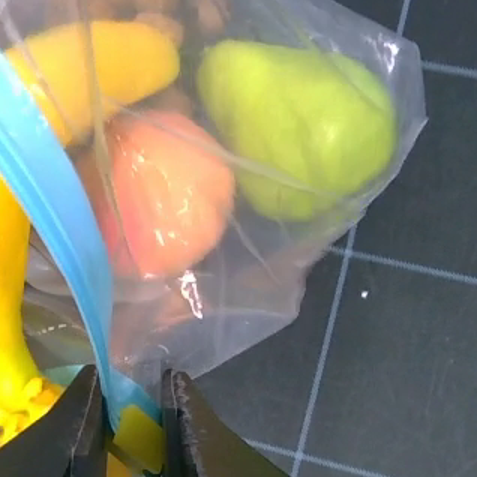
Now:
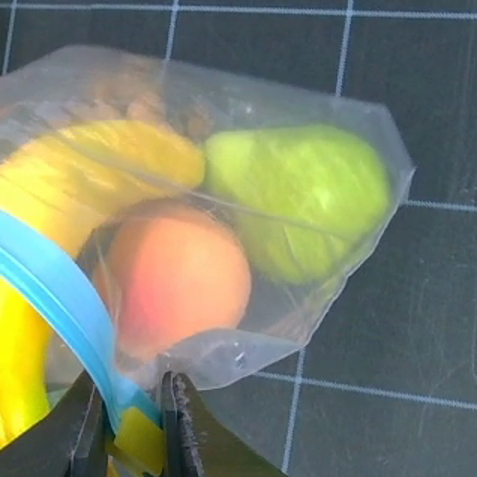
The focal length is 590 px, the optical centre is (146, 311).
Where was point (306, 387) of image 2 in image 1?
[307, 465]
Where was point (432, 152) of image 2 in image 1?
[469, 221]
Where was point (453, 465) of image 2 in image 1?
out of view
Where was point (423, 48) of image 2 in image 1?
[469, 108]
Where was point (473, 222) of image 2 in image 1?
out of view
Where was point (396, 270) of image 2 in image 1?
[419, 346]
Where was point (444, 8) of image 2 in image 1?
out of view
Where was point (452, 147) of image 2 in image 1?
out of view
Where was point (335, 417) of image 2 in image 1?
out of view
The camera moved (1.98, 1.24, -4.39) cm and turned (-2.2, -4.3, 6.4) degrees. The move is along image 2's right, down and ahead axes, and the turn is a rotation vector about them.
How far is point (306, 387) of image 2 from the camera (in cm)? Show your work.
In image 1: (307, 465)
Lens distortion: small
Without the rotation = (307, 465) rotated by (2.2, 4.3, -6.4) degrees = (369, 423)
Parallax in x = 369 - 306 = 63 px
Pixels from centre = 369 - 146 = 223 px
Depth = (focal length * move right - pixels from centre * move ahead) / parallax = (590 * 1.98 - 223 * (-4.39)) / 63 = (1168.2 - (-978.97)) / 63 = 2147.17 / 63 = 34.1 cm
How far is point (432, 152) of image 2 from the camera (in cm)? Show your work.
In image 1: (469, 221)
Lens distortion: small
Without the rotation = (469, 221) rotated by (2.2, 4.3, -6.4) degrees = (518, 153)
Parallax in x = 518 - 432 = 86 px
Pixels from centre = 518 - 146 = 372 px
Depth = (focal length * move right - pixels from centre * move ahead) / parallax = (590 * 1.98 - 372 * (-4.39)) / 86 = (1168.2 - (-1633.08)) / 86 = 2801.28 / 86 = 32.6 cm
